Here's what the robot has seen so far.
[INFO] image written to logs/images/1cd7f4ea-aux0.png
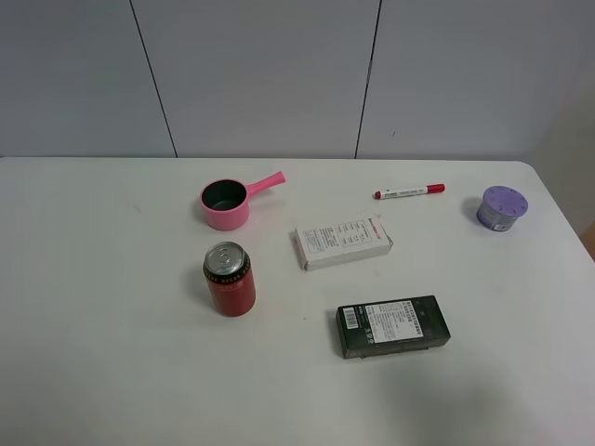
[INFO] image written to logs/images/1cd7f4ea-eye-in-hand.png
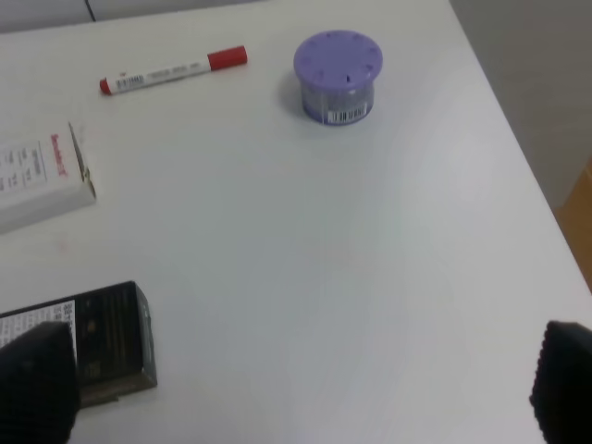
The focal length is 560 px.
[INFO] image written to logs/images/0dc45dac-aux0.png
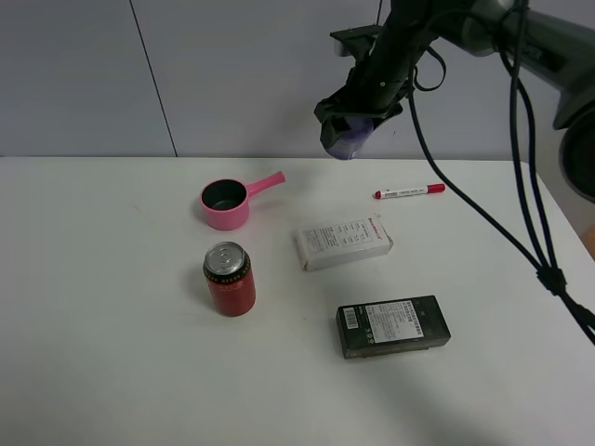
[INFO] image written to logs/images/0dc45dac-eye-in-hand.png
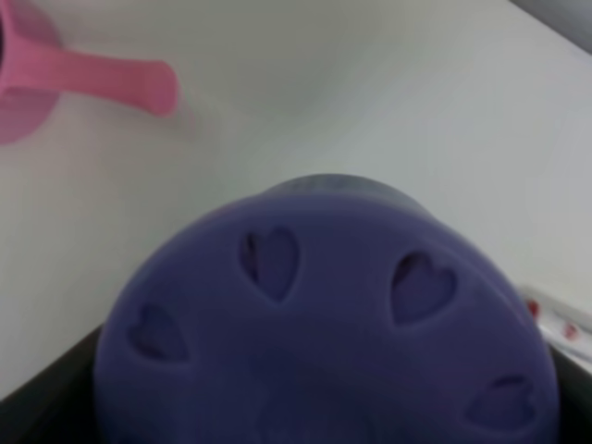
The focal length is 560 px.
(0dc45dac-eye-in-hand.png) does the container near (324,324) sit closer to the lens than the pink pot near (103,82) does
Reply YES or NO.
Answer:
YES
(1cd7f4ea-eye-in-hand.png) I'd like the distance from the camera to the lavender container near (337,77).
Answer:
~18.4 inches
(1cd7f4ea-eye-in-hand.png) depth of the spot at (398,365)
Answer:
~14.7 inches
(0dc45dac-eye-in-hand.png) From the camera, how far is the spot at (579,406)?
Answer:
~3.4 inches
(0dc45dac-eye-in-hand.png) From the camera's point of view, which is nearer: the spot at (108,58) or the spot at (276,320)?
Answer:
the spot at (276,320)
